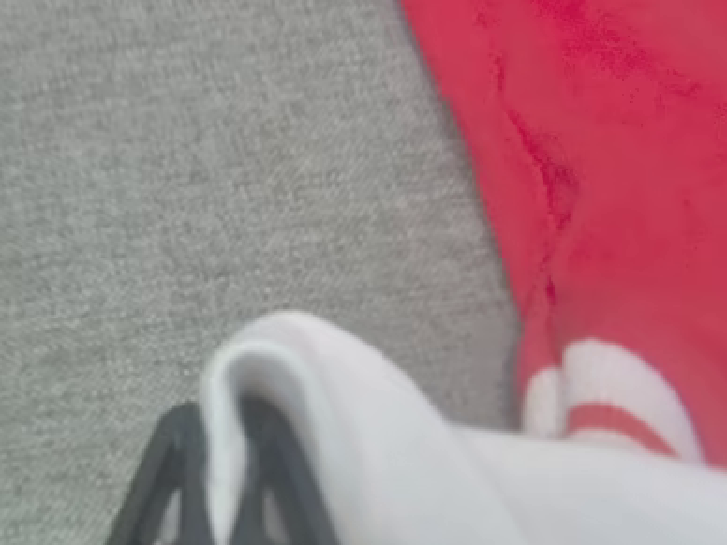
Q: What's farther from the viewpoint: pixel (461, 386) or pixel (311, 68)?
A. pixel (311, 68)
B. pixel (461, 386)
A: A
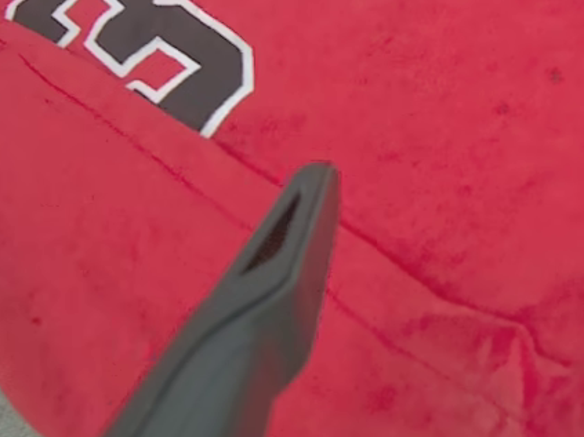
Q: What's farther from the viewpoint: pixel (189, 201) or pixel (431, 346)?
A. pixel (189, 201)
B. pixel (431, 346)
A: A
